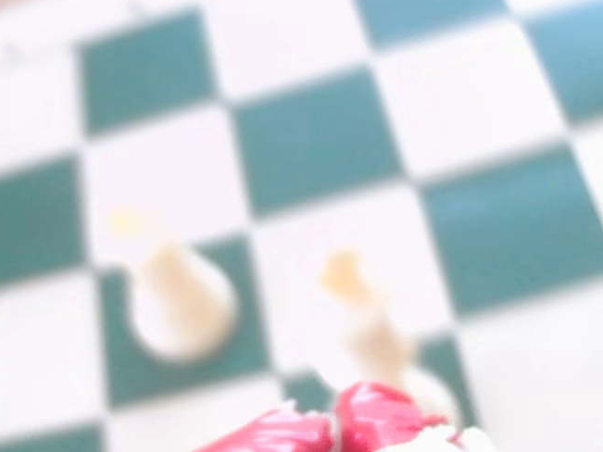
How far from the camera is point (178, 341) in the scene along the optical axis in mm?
219

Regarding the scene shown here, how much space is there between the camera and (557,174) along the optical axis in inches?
8.76

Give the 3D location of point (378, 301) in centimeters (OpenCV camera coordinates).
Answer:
(1.3, 1.3, 19.7)

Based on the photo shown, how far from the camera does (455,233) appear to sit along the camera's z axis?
0.725 ft

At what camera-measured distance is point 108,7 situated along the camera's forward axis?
27.6cm

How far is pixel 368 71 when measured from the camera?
246 mm

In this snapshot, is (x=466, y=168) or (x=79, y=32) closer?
(x=466, y=168)

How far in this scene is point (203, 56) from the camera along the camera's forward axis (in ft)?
0.850

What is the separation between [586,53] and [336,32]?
0.057 meters

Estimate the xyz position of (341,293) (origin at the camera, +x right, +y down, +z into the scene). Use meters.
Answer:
(0.007, 0.011, 0.191)

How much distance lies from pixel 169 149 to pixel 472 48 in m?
0.069

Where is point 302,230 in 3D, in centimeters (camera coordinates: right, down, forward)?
(0.0, 0.1, 22.9)

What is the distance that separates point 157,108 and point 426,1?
0.065 m

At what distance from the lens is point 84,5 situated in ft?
0.912

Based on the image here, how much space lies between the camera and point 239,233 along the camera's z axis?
0.232 m

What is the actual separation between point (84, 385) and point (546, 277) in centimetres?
9.2

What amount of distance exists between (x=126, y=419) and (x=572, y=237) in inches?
3.62

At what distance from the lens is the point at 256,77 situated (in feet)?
0.829

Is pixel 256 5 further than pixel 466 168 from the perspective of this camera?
Yes

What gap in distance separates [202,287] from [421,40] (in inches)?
2.96
